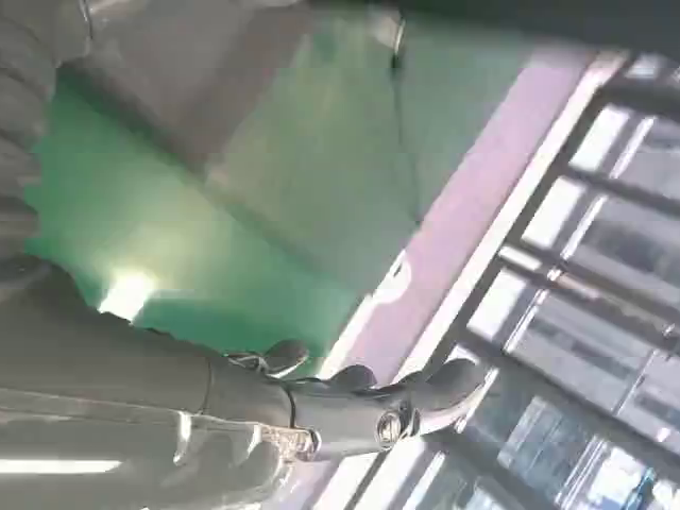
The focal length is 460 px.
Query: Can you estimate how far the spot at pixel 214,194 is from the spot at pixel 183,51, in cm? No need to be exact.
Result: approx 12cm
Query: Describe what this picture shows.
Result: A grey robotic hand reaches across a tilted view of a shiny green surface, a pale pinkish wall strip and a bank of dark-framed windows.
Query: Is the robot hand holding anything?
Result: No, the hand does not appear to be holding anything.
Query: How far off is the spot at pixel 323,269 from whoever took this picture, in cm? No need to be exact.
Result: Roughly 56cm.
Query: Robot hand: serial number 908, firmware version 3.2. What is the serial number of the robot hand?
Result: The robot hand's serial number is 908.
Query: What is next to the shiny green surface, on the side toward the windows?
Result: A pale pinkish wall strip lies between the green surface and the windows.
Query: Check: the point at 129,292 nearer than 70cm to camera?
Result: Yes
Query: Distance from the point at 129,292 to the spot at pixel 323,269, in cm? No need to be exact.
Result: Around 24cm.
